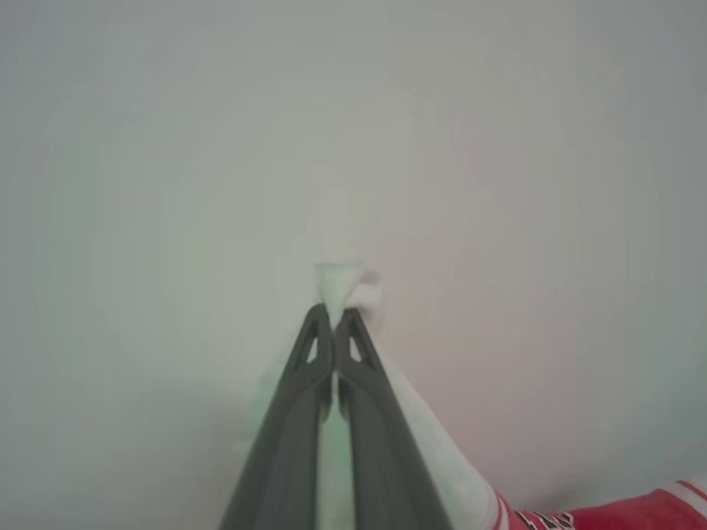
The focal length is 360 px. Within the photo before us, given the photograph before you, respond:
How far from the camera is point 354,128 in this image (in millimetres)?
182

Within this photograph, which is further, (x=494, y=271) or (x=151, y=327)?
(x=494, y=271)

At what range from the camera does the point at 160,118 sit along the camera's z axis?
158 mm

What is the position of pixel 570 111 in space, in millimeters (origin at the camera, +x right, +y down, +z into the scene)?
(130, -92, 217)

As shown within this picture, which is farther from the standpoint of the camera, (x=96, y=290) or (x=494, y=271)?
(x=494, y=271)

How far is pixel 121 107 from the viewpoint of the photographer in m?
0.152

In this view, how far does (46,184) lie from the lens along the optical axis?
0.147 metres

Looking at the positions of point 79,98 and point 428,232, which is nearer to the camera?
point 79,98

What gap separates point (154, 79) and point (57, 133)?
4.8 centimetres

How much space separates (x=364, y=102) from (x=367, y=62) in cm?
2.1

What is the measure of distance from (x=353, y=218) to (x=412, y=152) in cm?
4.8

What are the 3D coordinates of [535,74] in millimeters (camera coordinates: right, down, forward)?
(105, -110, 206)

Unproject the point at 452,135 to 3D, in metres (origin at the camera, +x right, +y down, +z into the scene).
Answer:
(0.055, -0.072, 0.203)

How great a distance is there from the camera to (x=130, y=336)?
0.573 ft

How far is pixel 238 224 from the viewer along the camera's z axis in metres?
0.177

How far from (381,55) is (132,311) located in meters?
0.179

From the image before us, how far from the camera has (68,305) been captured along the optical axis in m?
0.161

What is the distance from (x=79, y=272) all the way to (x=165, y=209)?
0.159 feet

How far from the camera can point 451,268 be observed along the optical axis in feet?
0.729

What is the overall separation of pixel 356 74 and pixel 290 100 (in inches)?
1.46

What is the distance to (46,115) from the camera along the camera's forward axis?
5.60 inches
